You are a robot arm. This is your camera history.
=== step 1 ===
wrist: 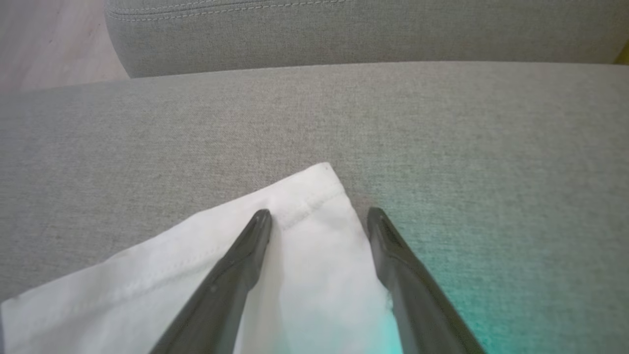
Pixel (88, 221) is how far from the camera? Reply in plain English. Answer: Somewhere near 10.8 centimetres.
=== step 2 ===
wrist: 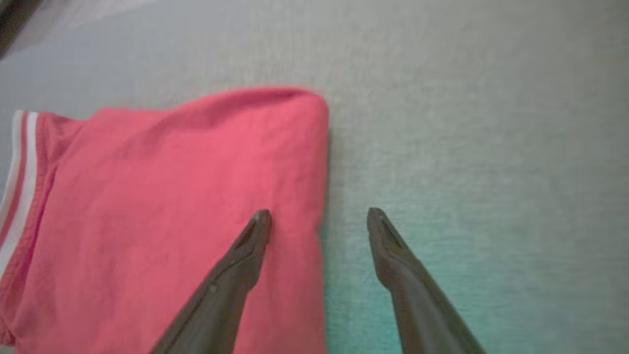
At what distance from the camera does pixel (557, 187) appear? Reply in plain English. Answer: Pixel (557, 187) sits about 11.7 centimetres away.
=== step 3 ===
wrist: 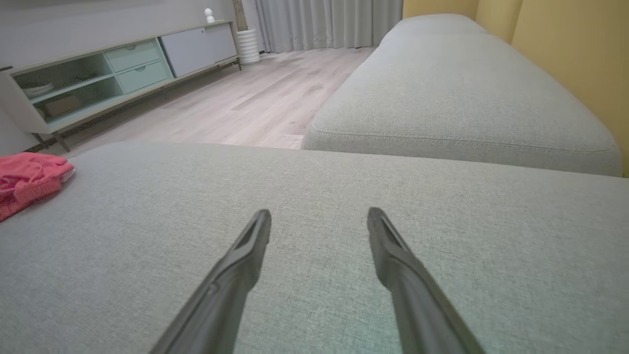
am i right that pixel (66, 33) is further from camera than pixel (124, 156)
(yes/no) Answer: yes
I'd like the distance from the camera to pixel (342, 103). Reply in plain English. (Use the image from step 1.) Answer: Depth: 11.7 centimetres.
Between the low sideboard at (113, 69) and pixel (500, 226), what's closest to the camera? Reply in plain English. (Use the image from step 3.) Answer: I'd say pixel (500, 226).
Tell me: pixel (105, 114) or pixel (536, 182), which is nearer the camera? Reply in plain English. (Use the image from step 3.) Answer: Pixel (536, 182).
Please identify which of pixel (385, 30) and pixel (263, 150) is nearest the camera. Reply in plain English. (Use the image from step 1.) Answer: Pixel (263, 150) is in front.
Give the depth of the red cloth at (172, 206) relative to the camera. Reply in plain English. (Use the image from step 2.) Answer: About 12.6 centimetres from the camera.
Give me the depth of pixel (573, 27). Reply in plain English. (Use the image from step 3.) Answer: Pixel (573, 27) sits about 56.8 centimetres away.
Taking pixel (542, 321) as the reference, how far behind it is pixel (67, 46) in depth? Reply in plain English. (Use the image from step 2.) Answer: Pixel (67, 46) sits 18.9 centimetres further back.
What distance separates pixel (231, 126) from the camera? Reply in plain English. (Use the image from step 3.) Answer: About 146.6 centimetres from the camera.
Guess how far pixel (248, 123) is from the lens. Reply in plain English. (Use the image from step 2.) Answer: 13.0 centimetres, roughly.
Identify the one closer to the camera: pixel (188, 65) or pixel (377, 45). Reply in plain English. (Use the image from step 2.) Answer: Pixel (377, 45).
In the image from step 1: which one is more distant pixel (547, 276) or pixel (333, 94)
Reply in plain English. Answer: The farther one is pixel (333, 94).
